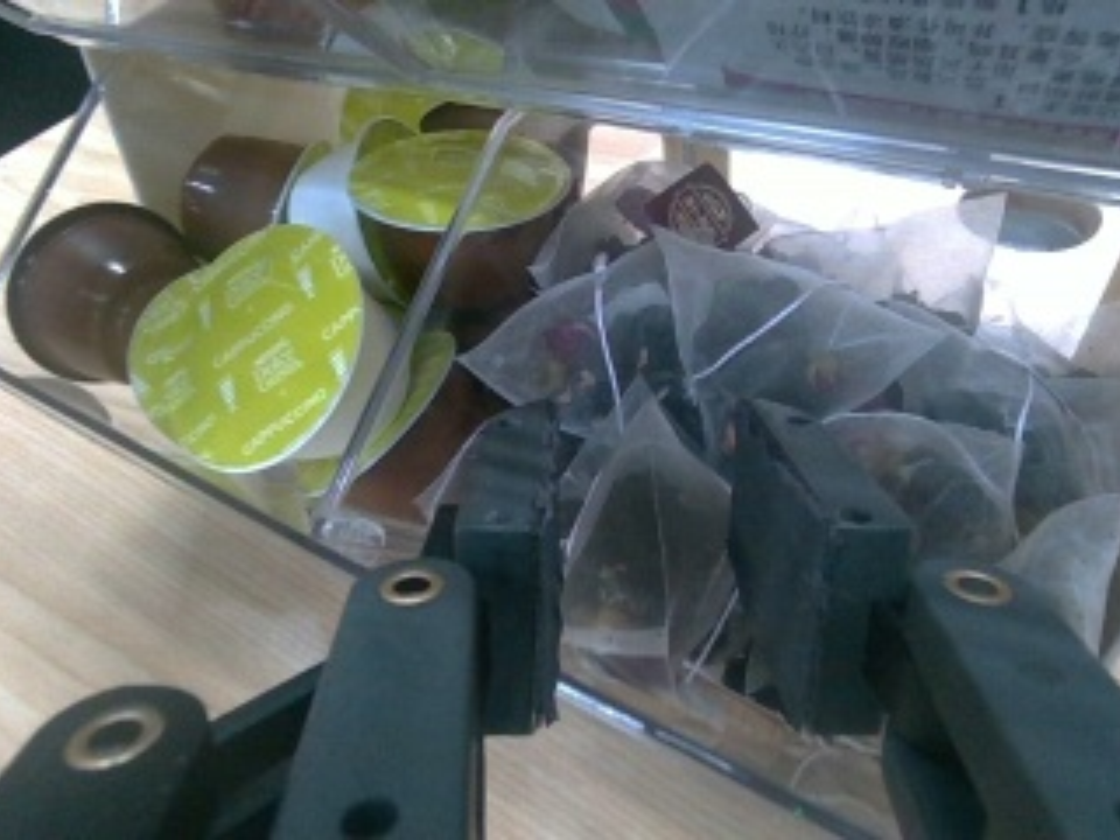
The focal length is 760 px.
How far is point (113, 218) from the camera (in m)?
0.203
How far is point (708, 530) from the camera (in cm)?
12.8
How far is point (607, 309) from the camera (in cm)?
16.4
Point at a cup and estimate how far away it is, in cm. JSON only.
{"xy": [103, 257], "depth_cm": 19.6}
